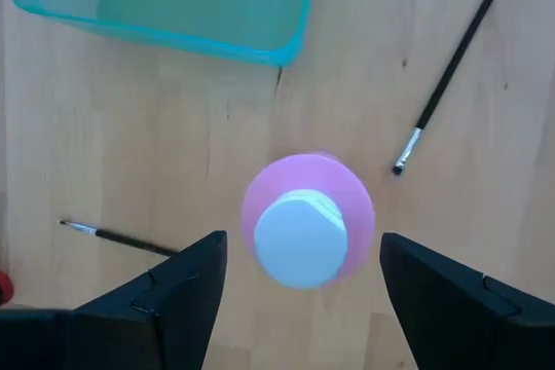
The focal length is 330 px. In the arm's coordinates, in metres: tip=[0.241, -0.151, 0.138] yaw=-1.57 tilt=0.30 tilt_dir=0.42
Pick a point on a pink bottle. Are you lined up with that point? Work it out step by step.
Pink bottle: pixel (306, 205)
Spot straight below the gripper: (303, 246)
Gap right in the picture ≈ 0.001 m
Gap up in the picture ≈ 0.015 m
Picture right, in the arm's axes = (cos(yaw), sin(yaw)) = (cos(-1.57), sin(-1.57)) = (0.001, -1.000)
Picture up, in the arm's axes = (-sin(yaw), cos(yaw)) = (1.000, 0.001)
Move = gap right · picture right + gap up · picture up = 0.001 · (0.001, -1.000) + 0.015 · (1.000, 0.001) = (0.015, -0.001) m
Target = tip + move = (0.241, -0.151) + (0.015, -0.001) = (0.256, -0.152) m
Distance to move = √(0.015² + (-0.001)²) = 0.015 m
Lined up (within 0.02 m)? 0.015 < 0.02, so yes
